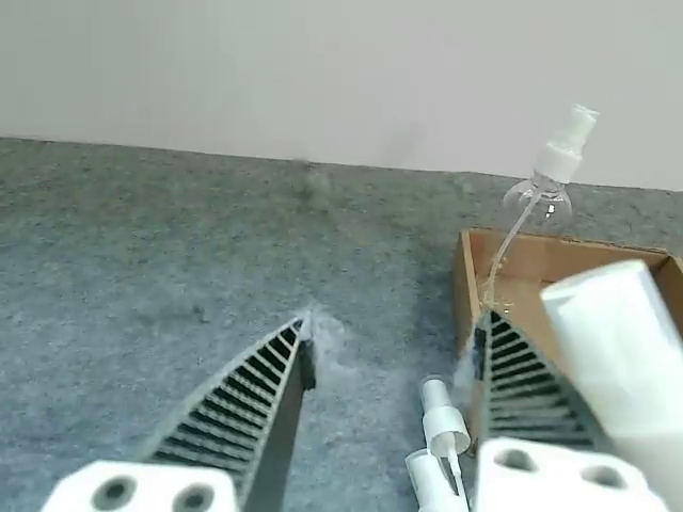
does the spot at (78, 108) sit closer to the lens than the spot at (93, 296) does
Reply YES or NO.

NO

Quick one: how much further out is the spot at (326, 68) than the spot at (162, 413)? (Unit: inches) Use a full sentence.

The spot at (326, 68) sits deeper in the scene than the spot at (162, 413), by 5.6 inches.

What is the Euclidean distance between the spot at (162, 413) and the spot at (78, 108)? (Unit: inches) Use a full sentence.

The vector from the spot at (162, 413) to the spot at (78, 108) has a length of 12.2 inches.

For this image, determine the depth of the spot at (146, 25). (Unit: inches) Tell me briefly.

The spot at (146, 25) sits 15.2 inches from the camera.

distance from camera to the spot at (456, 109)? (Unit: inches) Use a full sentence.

The spot at (456, 109) lies at roughly 17.0 inches from the camera.

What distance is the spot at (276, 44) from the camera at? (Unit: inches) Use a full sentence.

From the viewpoint of this photo, the spot at (276, 44) is 15.5 inches away.

